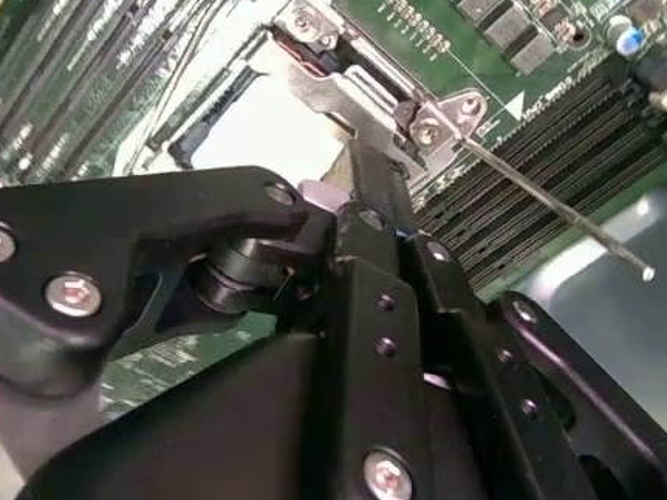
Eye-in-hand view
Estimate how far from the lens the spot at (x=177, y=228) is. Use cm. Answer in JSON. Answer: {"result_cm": 9.0}
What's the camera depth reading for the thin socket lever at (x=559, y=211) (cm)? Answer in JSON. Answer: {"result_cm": 19.2}
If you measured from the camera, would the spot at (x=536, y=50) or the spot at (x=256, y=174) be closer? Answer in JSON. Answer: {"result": "spot at (x=256, y=174)"}
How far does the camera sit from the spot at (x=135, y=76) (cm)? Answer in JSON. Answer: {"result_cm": 16.6}
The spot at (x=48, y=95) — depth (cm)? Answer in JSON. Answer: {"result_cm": 17.0}
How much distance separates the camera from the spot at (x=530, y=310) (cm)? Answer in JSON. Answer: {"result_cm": 12.2}
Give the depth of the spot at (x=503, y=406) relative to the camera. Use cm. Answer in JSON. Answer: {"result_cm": 8.4}
